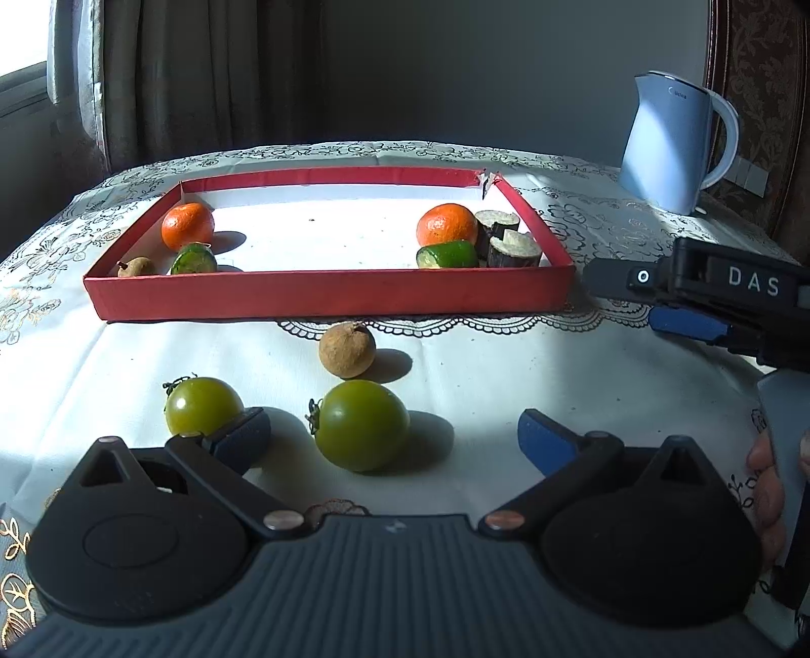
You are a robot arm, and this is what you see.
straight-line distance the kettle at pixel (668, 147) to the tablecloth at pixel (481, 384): 55.7 cm.
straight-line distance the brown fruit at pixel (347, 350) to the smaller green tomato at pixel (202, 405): 6.8 cm.
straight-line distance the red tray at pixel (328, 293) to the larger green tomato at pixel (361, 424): 9.5 cm.
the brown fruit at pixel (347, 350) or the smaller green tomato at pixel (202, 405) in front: The smaller green tomato.
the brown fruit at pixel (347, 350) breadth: 2.7 cm.
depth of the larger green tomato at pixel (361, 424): 12.3 cm.
